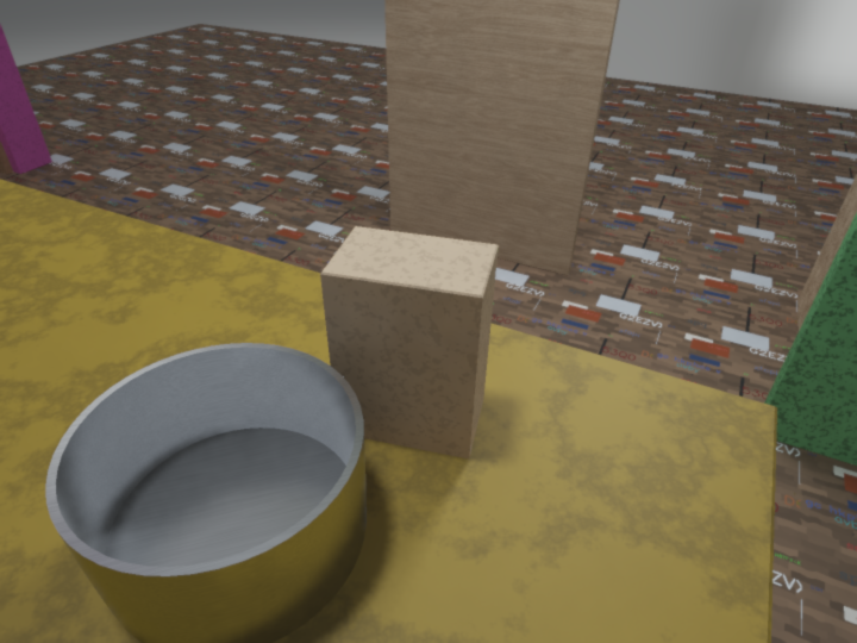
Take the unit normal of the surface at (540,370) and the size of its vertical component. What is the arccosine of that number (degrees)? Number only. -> 0
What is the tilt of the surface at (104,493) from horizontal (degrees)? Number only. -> 88
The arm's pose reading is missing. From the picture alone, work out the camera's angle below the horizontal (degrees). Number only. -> 37
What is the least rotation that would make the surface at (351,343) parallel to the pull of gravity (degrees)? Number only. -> 0
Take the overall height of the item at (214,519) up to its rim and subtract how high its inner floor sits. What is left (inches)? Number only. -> 2.0
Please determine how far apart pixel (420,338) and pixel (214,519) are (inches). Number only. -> 4.7
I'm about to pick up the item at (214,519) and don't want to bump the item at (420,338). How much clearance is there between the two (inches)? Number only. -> 0.3
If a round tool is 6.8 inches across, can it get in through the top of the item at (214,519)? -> No
